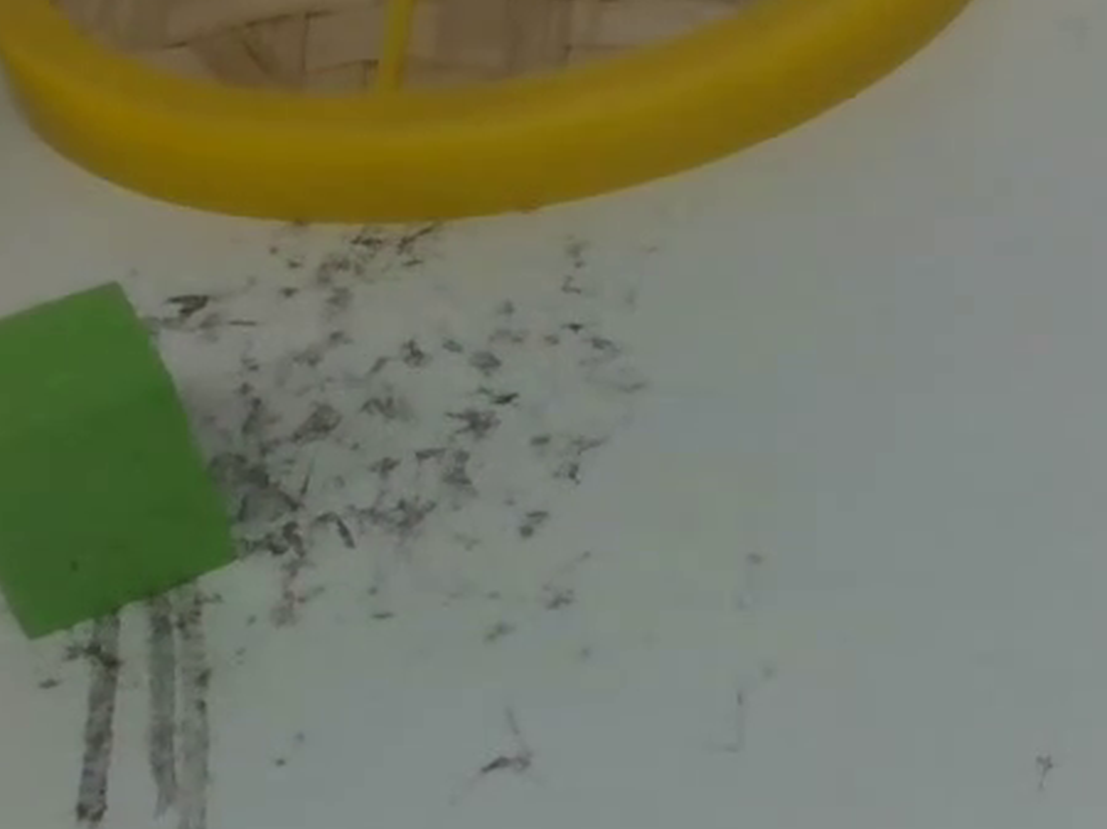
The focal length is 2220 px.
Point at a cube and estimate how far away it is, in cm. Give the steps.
Location: (70, 458)
Edges: (8, 317), (141, 602)
Size in pixels = sqrt((141 - 8)^2 + (602 - 317)^2) = 315 px
Actual size: about 4.7 cm
Distance = focal length * actual size / size in pixels = 2220 * 4.7 / 315 = 33.1 cm
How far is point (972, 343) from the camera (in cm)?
36.2
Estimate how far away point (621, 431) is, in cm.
35.8
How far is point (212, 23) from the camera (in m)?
0.43
